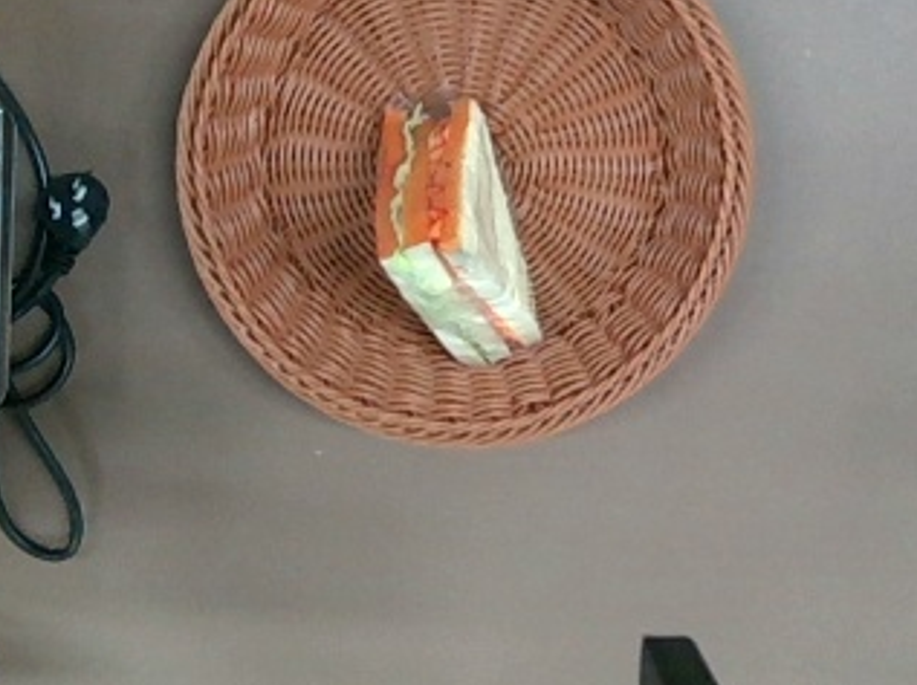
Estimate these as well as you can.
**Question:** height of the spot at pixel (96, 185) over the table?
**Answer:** 1.9 centimetres

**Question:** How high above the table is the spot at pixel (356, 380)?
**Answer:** 3.7 centimetres

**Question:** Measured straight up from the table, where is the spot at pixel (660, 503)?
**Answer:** 0.0 centimetres

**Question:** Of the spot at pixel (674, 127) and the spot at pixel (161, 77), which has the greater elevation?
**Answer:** the spot at pixel (674, 127)

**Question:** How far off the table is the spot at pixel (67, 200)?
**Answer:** 2.9 centimetres

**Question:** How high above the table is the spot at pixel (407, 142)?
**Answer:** 5.2 centimetres

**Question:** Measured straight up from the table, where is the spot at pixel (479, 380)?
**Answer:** 2.8 centimetres

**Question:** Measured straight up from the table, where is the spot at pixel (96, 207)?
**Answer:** 2.3 centimetres

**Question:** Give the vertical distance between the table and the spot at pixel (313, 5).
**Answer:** 2.5 centimetres

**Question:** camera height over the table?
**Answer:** 62.0 centimetres

